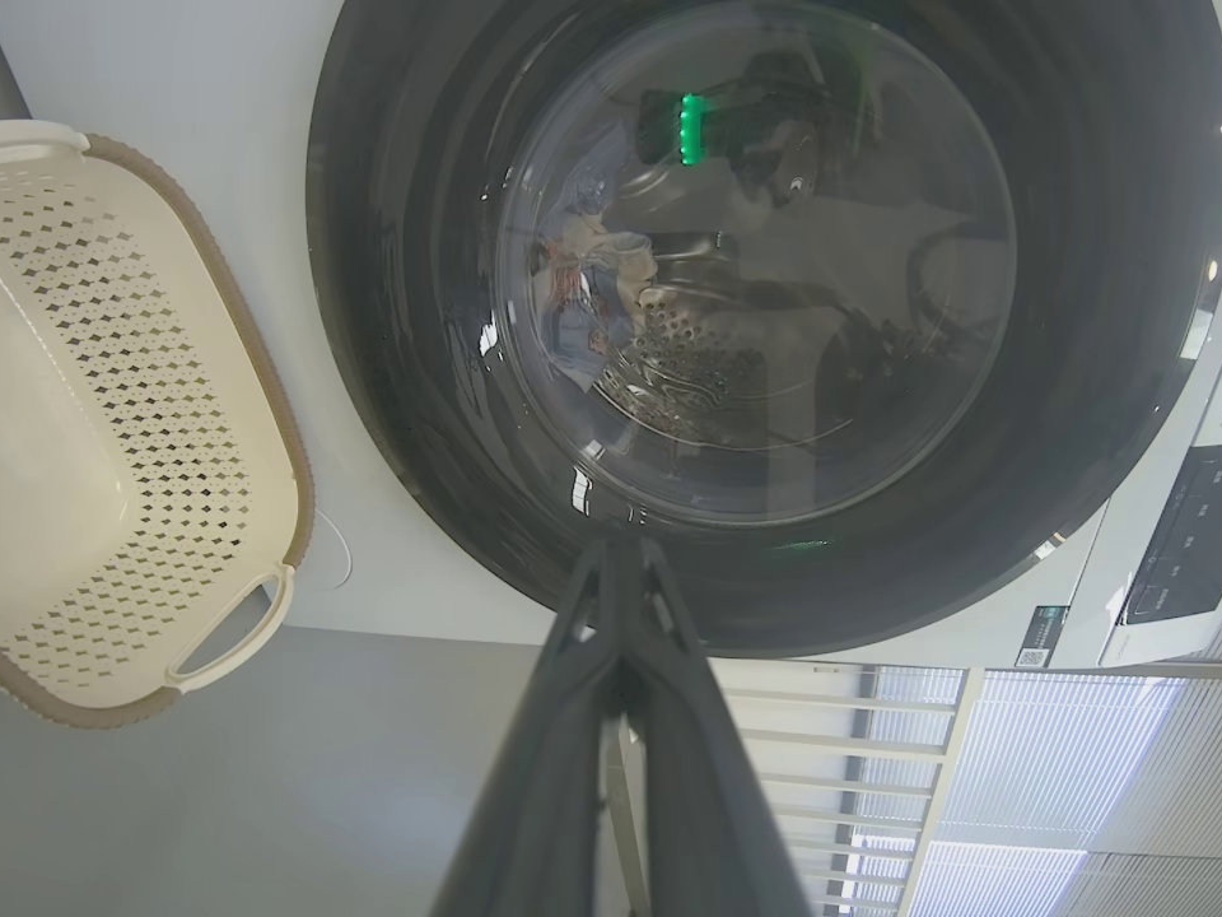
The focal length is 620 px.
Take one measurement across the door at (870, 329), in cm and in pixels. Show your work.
Actual size ~ 43.8 cm
Endpoints: (326, 329), (1186, 329)
Size in the image = 1186 - 326 = 860 px
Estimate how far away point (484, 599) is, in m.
0.496
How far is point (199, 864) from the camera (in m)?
0.472
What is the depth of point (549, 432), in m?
0.409
